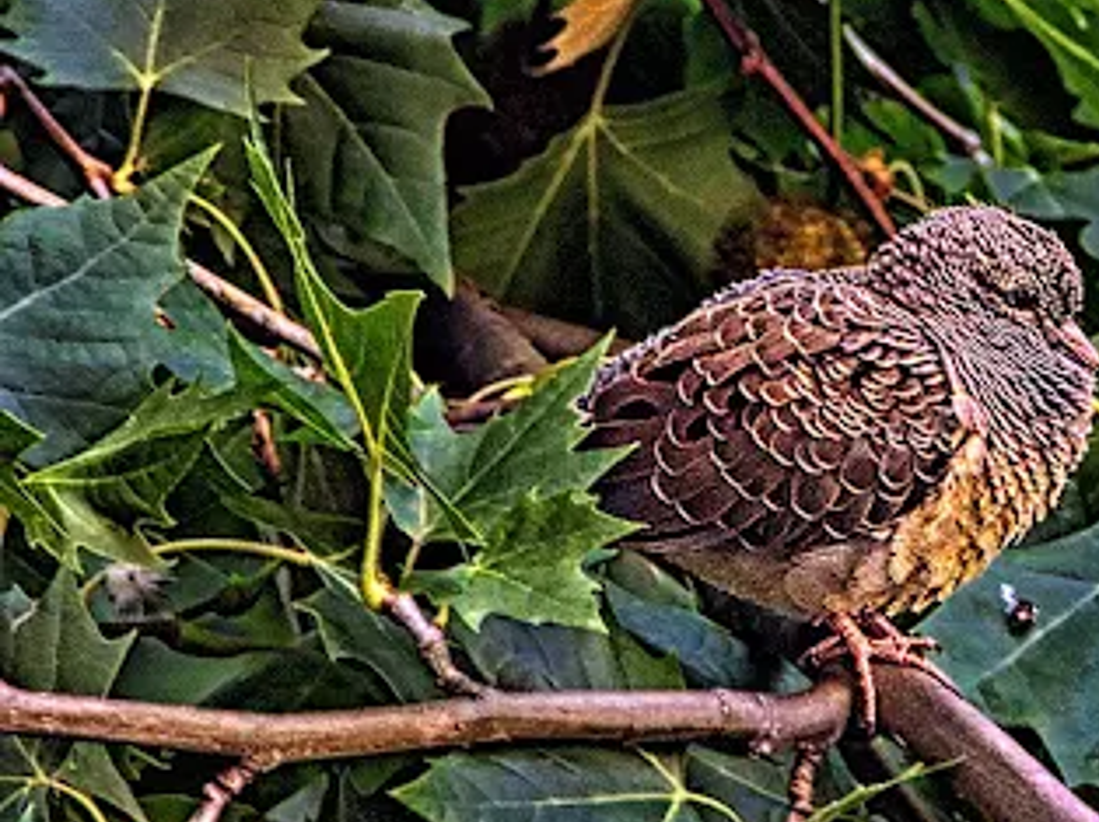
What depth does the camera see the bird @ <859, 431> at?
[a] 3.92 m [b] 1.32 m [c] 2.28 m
b
